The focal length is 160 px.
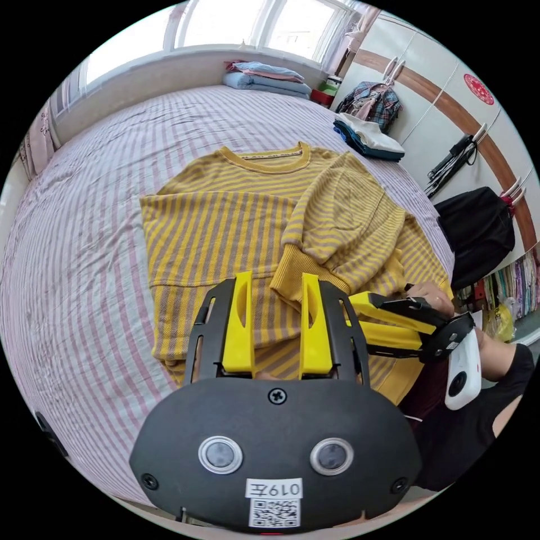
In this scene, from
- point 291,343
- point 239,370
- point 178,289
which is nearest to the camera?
point 239,370

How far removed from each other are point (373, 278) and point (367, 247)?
0.058 m

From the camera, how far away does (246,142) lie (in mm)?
345

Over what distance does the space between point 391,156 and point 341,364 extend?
3.106 feet

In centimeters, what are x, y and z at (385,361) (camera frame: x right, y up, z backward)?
(20.2, -15.7, -21.1)

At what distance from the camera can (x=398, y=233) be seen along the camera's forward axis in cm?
31.9

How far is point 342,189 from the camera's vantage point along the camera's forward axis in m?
0.332

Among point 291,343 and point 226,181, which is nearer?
point 291,343

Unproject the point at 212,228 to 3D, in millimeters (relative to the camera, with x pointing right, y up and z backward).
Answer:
(-91, 68, -230)

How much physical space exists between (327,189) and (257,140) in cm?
25.9

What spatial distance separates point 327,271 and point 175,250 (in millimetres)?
223

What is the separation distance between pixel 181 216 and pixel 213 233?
70 millimetres

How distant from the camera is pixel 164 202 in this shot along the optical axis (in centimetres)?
22.2

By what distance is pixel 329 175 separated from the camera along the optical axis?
13.14 inches

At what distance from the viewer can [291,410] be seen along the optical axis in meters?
0.041

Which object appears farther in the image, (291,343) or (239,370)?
(291,343)

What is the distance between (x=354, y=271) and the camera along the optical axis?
0.749 ft

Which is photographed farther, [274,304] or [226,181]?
[226,181]

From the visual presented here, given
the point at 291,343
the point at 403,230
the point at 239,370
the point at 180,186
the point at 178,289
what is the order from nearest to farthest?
the point at 239,370
the point at 178,289
the point at 291,343
the point at 180,186
the point at 403,230

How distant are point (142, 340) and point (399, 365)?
431 mm

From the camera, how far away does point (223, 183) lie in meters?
0.268

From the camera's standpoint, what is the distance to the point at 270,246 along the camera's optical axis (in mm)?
237

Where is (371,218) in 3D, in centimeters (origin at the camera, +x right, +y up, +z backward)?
(23.2, 12.7, -31.4)
